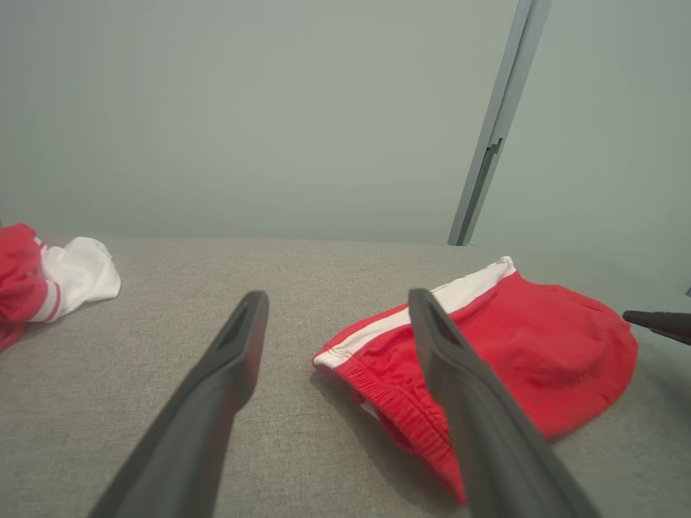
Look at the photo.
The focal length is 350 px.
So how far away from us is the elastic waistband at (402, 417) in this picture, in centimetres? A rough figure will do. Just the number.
18
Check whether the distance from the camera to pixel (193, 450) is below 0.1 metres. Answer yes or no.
yes
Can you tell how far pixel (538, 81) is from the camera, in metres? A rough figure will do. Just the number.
0.75
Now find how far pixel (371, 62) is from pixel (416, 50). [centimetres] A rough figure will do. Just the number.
9
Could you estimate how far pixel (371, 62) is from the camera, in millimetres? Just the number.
666
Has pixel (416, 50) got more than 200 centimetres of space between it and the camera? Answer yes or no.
no
